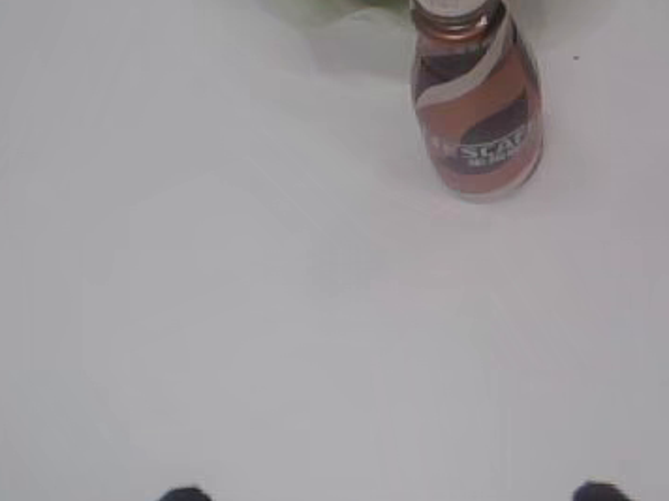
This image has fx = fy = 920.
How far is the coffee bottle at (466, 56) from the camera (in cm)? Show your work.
True span ≈ 4.5 cm
Edges: (414, 72), (522, 41)
Span in pixels = sqrt((522 - 414)^2 + (72 - 41)^2) = 112 px
Depth = focal length * true span / span in pixels = 920 * 4.5 / 112 = 37.0 cm
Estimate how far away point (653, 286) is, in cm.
44.5
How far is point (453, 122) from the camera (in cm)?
39.8
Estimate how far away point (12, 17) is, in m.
0.569
